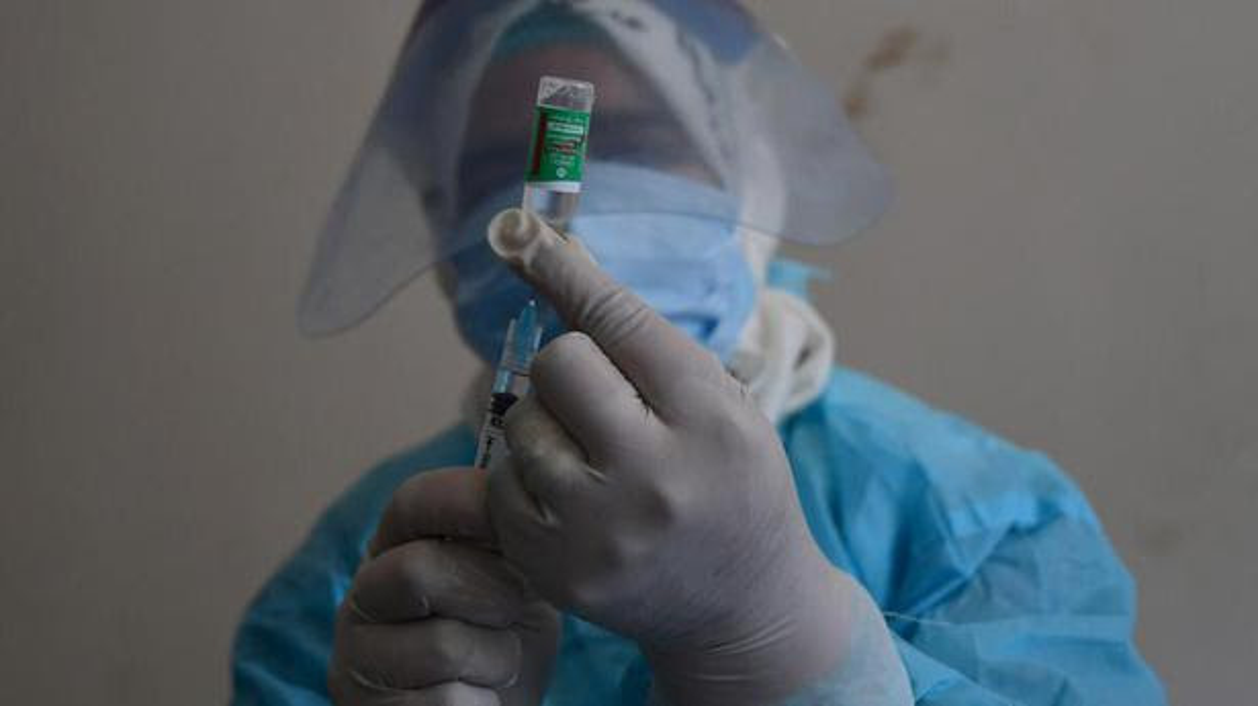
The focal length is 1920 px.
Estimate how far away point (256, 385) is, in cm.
104.1
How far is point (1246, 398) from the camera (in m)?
0.922
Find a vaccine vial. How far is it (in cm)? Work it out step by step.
Position in the image: (557, 150)
Edges: (551, 226), (567, 78)
Size in pixels = √((567 − 551)² + (226 − 78)²) = 149 px
Physical size ≈ 4.9 cm
Depth = focal length × physical size / size in pixels = 1920 × 4.9 / 149 = 63.1 cm
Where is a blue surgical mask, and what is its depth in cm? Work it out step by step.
Position in the image: (626, 252)
Edges: (455, 271), (741, 250)
Size in pixels = √((741 − 455)² + (271 − 250)²) = 287 px
Physical size ≈ 11.8 cm
Depth = focal length × physical size / size in pixels = 1920 × 11.8 / 287 = 78.9 cm
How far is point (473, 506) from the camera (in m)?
0.667
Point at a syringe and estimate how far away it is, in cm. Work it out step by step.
Position in the image: (510, 381)
Edges: (481, 467), (534, 301)
Size in pixels = √((534 − 481)² + (467 − 301)²) = 174 px
Physical size ≈ 6.1 cm
Depth = focal length × physical size / size in pixels = 1920 × 6.1 / 174 = 67.3 cm
